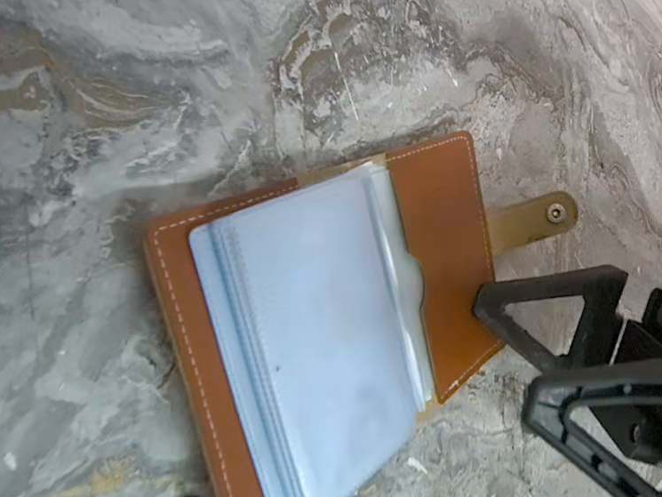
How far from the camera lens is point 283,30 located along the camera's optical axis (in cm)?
22.6

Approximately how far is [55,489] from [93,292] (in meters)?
0.045

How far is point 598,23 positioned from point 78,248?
37.4 centimetres

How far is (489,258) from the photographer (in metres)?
0.283

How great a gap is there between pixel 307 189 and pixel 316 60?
0.052 meters

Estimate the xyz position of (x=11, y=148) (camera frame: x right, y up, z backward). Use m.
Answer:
(-0.074, 0.025, -0.175)

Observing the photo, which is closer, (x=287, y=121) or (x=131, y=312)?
(x=131, y=312)

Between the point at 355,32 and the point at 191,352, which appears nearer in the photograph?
the point at 191,352

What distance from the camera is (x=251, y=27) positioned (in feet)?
0.715

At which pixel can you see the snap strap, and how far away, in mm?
(535,217), 288 mm

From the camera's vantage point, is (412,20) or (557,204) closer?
(412,20)

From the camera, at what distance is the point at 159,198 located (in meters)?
0.198

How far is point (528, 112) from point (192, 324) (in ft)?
0.739

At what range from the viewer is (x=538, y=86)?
1.122 ft

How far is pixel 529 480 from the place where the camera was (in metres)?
0.312

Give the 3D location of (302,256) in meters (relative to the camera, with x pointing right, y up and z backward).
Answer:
(-0.007, -0.002, -0.213)

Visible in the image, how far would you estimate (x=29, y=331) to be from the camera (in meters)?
0.177

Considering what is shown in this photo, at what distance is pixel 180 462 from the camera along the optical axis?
200 mm
